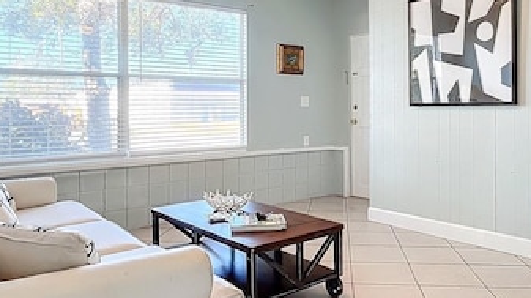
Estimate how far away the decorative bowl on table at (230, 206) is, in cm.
288.7
